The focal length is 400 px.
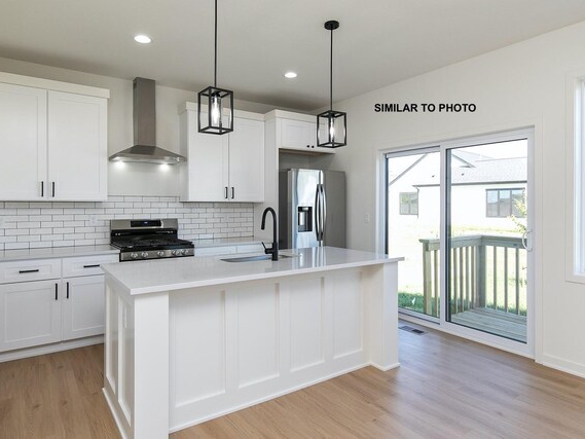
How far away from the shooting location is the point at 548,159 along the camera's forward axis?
3287 millimetres

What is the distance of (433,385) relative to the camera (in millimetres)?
2922

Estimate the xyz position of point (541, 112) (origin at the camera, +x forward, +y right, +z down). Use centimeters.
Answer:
(334, 205, -88)

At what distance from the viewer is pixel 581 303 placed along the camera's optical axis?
3.14 meters

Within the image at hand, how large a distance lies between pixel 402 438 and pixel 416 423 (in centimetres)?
21

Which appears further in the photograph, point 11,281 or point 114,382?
point 11,281

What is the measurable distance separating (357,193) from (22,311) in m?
3.75

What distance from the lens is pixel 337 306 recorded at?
3.05 metres

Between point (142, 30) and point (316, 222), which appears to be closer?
point (142, 30)

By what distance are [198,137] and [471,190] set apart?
2.98 meters

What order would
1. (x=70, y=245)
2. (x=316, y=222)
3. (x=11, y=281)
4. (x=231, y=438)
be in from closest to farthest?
(x=231, y=438), (x=11, y=281), (x=70, y=245), (x=316, y=222)

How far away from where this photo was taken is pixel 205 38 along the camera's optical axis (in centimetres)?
335

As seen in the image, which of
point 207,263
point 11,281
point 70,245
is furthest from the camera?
point 70,245

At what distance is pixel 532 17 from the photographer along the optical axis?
3.05 m

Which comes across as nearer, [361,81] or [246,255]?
[246,255]

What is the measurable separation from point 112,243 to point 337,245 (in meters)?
2.66

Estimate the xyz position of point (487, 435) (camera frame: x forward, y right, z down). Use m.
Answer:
(2.28, 1.11, 1.22)

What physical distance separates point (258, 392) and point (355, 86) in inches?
138

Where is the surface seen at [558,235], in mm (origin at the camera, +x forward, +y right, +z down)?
(3248, 2139, 132)

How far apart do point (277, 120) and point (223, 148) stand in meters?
0.75

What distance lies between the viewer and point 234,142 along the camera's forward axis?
15.8 ft

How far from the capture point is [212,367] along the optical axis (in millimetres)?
2431

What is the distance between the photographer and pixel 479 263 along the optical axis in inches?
158
